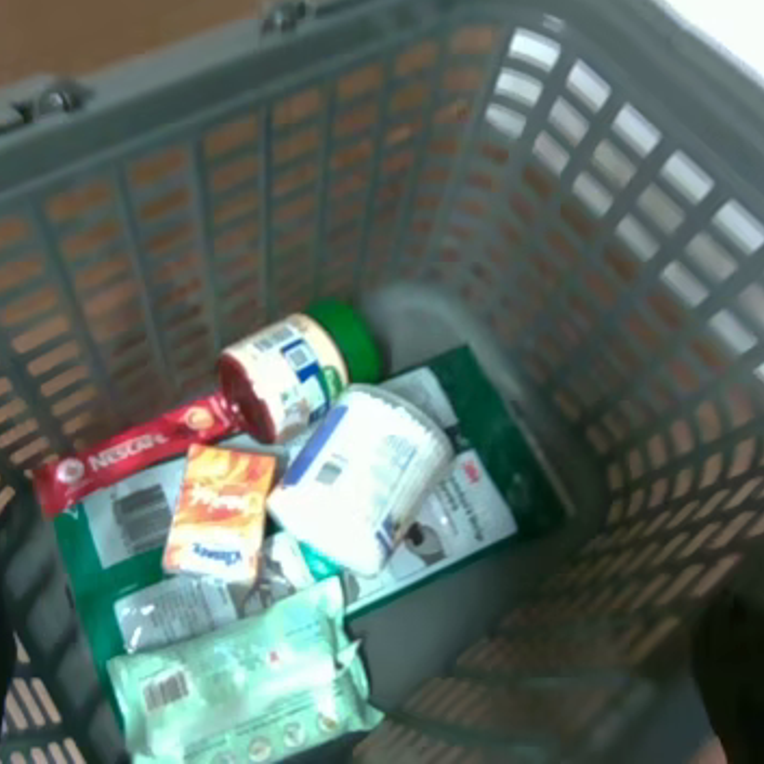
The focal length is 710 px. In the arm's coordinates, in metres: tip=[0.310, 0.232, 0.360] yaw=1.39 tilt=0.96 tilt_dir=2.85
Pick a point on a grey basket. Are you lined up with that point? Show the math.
Grey basket: pixel (479, 156)
Where the gripper would land if it went straight down: (256, 719)
Offset right in the image ~ 0.105 m
Offset up in the image ~ 0.304 m
Image right, in the arm's axes = (cos(yaw), sin(yaw)) = (cos(1.39), sin(1.39)) = (0.180, 0.984)
Image up, in the arm's axes = (-sin(yaw), cos(yaw)) = (-0.984, 0.180)
Move = offset right * image right + offset up * image up = 0.105 * (0.180, 0.984) + 0.304 * (-0.984, 0.180) = (-0.280, 0.158) m
Goal = tip + move = (0.310, 0.232) + (-0.280, 0.158) = (0.030, 0.390) m
Length of the move = sqrt((-0.280)**2 + 0.158**2) = 0.322 m
Lined up (within 0.02 m)? 0.322 >= 0.02, so no
